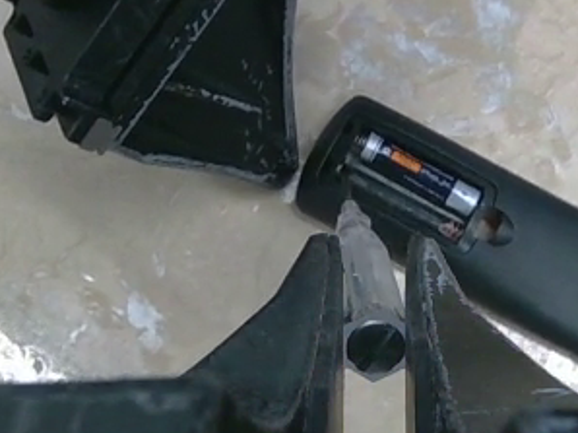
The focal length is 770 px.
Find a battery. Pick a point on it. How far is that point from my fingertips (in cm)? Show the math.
Where the fingertips would meet: pixel (376, 255), depth: about 14.9 cm
Battery: pixel (383, 156), depth: about 25.8 cm
Ahead = object depth - fingertip depth = 25.8 - 14.9 = 10.9 cm
Right of the fingertips: about 0.1 cm
Down from the fingertips: about -2.0 cm
Total distance = sqrt(ahead^2 + right^2 + down^2) = sqrt(10.9^2 + 0.1^2 + (-2.0)^2) = 11.1 cm
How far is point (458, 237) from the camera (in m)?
0.255
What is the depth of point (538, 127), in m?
0.285
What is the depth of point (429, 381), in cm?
8.4
